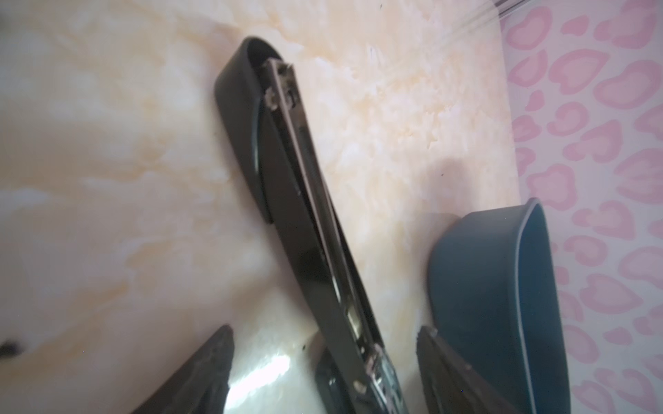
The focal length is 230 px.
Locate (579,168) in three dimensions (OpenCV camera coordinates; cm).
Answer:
(50.8, -7.1, 45.8)

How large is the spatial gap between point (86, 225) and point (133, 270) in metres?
0.019

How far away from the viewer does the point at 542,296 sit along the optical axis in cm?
26.6

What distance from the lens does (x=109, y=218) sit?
3.07 inches

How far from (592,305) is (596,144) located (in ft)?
0.990

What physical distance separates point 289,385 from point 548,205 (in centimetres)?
63.6

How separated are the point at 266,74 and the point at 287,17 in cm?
6.6

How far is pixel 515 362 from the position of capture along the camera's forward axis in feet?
0.505

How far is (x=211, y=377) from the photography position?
77 millimetres

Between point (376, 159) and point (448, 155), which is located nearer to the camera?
point (376, 159)

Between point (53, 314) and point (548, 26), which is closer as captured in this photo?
point (53, 314)

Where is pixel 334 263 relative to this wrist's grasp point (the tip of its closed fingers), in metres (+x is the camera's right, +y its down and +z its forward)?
(0.006, -0.028, 0.005)

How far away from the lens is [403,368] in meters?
0.177

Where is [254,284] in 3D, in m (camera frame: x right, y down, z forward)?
(-0.032, 0.034, 0.108)

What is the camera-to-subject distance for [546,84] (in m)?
0.475

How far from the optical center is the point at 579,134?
0.452m

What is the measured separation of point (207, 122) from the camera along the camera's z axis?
0.100 meters

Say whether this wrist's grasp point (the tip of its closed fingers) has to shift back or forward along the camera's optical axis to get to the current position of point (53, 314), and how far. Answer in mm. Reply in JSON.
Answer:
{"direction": "back", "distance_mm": 26}

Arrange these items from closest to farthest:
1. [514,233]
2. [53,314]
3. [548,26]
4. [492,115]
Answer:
[53,314]
[514,233]
[492,115]
[548,26]

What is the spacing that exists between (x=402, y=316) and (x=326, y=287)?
0.115m

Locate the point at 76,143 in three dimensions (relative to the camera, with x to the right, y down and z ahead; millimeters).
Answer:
(-79, -19, 74)

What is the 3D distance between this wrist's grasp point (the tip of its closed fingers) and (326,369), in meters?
0.041

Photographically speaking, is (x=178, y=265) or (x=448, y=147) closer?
(x=178, y=265)

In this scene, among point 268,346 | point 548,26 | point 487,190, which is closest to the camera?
point 268,346

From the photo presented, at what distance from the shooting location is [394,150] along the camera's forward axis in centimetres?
19.1

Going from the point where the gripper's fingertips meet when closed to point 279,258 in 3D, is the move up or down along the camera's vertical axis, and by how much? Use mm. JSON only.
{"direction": "up", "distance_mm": 26}

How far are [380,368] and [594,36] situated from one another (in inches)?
26.37
